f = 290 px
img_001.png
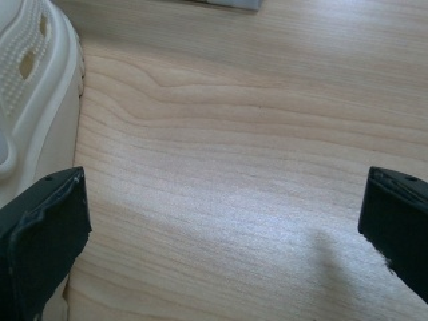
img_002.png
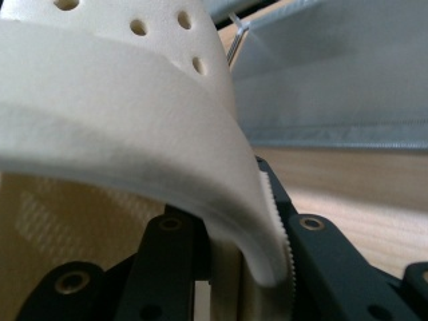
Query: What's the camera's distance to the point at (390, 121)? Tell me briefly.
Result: 283 millimetres, roughly.
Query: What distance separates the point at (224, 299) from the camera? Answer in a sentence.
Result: The depth is 77 millimetres.
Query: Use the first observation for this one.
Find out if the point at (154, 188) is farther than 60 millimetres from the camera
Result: yes
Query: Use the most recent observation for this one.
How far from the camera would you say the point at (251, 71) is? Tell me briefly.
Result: 487 millimetres, roughly.
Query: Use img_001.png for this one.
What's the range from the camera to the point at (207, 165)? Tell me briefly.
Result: About 141 millimetres.
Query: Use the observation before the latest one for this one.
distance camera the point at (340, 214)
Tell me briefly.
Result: Roughly 126 millimetres from the viewpoint.
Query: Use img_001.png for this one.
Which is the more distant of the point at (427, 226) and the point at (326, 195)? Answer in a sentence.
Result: I think the point at (326, 195).
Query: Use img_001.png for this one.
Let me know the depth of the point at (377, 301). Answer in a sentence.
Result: It's roughly 111 millimetres from the lens.
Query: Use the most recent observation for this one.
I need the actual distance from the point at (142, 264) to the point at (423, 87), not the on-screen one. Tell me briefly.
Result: Around 309 millimetres, point to point.
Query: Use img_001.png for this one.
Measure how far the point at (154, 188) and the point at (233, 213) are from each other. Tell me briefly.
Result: 39 millimetres
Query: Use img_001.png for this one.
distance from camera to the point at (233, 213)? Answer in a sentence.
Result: It's about 129 millimetres away.
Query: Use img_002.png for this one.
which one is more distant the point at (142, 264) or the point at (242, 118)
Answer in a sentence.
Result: The point at (242, 118) is more distant.
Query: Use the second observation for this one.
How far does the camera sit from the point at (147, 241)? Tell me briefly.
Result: 69 millimetres from the camera.
